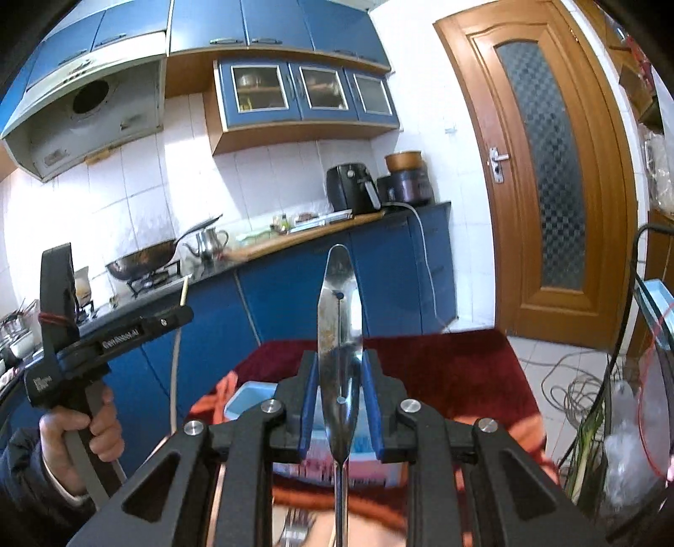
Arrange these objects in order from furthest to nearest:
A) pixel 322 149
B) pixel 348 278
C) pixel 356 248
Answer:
pixel 322 149, pixel 356 248, pixel 348 278

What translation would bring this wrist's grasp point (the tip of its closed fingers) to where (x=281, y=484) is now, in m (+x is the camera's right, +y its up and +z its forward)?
(-0.071, -0.202, 0.120)

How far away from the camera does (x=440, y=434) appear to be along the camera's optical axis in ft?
0.203

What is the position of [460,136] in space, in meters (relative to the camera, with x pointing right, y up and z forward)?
(0.676, 0.855, 1.118)

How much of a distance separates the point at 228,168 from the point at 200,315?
2.719 feet

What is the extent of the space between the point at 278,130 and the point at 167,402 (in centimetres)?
121.4

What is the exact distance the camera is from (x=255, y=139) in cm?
105.7

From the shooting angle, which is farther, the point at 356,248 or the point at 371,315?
the point at 371,315

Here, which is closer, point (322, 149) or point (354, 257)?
point (354, 257)

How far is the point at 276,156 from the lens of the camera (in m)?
1.261

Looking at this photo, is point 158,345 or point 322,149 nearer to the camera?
point 158,345

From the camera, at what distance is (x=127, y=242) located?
2.923 feet

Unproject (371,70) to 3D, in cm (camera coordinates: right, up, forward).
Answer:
(21.0, 137.4, 115.5)

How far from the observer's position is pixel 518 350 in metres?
1.115

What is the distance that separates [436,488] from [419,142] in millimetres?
1690

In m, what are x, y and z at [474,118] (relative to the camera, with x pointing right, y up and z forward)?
(0.690, 0.877, 0.949)

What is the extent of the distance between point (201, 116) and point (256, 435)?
4.893ft

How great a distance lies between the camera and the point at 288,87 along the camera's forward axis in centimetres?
92.0

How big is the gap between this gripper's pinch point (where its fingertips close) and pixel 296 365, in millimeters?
402

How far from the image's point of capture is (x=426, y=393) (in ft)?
1.148

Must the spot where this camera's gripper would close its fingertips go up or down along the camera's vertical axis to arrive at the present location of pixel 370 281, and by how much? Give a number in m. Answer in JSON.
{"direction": "up", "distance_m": 0.081}

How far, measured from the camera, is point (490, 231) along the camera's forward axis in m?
1.229

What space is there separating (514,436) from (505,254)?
117.5 cm

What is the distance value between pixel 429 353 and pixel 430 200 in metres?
1.196

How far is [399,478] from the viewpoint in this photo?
0.233m

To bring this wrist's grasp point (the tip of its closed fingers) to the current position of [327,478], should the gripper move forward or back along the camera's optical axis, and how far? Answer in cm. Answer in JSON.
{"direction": "forward", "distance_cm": 10.8}

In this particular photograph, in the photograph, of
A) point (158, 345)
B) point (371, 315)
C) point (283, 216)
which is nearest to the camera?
point (158, 345)
